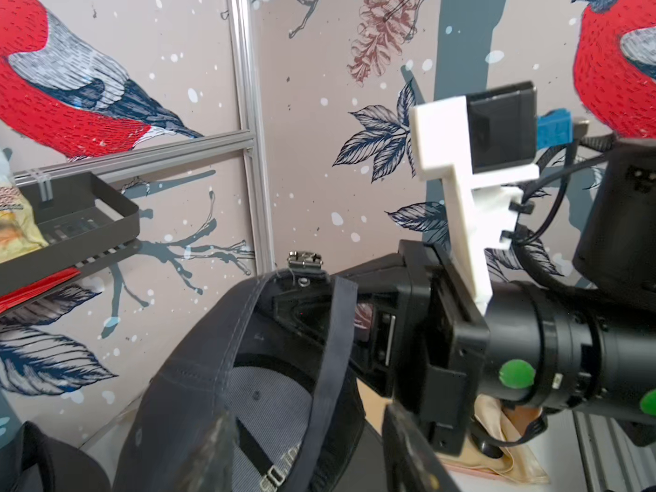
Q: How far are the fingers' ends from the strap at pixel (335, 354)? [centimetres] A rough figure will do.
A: 6
